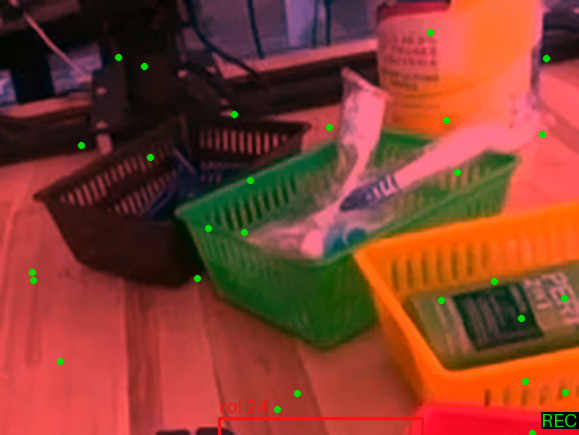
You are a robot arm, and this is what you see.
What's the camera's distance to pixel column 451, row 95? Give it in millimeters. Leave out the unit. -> 619
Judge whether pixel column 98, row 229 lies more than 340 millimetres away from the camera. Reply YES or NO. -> YES
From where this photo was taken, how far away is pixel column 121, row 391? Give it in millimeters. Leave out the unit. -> 418
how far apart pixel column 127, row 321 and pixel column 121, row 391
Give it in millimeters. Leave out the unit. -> 71
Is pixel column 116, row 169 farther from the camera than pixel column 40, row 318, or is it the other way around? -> pixel column 116, row 169
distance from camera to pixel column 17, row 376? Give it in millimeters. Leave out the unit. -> 439
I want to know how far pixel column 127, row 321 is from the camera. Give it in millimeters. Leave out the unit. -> 483
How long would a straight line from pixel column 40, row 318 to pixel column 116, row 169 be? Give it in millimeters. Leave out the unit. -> 137
